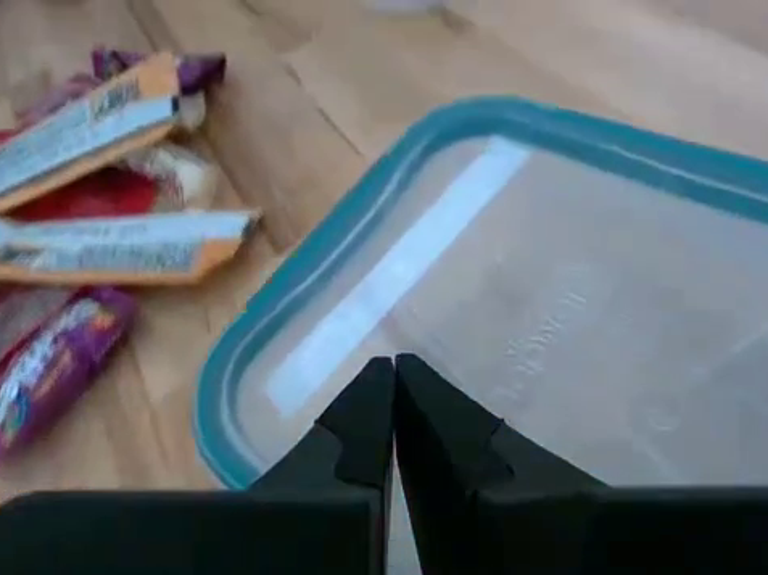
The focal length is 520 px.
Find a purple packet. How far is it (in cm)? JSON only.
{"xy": [47, 376], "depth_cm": 19.6}
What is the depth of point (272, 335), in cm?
19.6
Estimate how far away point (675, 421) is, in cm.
14.3
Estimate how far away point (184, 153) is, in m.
0.25
